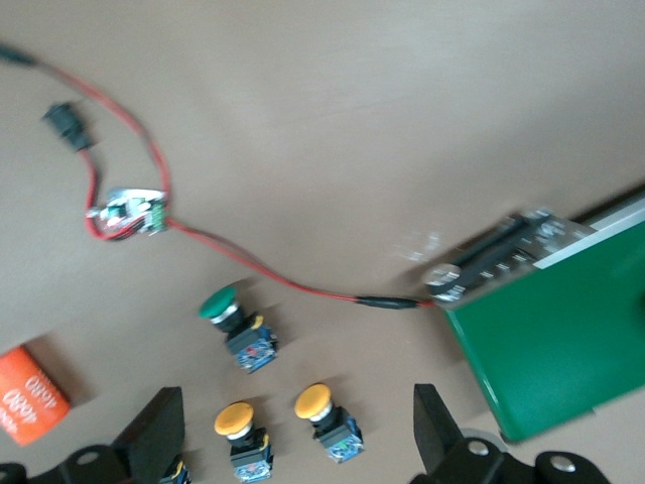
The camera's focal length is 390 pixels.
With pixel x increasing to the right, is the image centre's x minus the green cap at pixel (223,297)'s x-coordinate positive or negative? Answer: Positive.
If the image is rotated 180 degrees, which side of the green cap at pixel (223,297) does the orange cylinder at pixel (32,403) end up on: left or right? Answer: Right.
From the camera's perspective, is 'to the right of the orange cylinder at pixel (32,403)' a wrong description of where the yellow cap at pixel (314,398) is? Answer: No.
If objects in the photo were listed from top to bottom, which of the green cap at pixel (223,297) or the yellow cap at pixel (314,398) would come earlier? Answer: The green cap.
